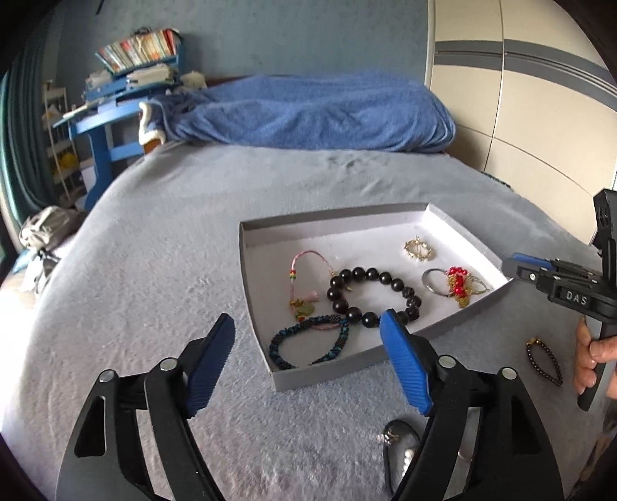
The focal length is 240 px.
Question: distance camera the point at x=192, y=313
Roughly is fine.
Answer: 20 cm

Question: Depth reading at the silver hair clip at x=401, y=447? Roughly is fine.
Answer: 11 cm

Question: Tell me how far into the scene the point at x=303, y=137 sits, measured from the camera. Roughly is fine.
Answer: 84 cm

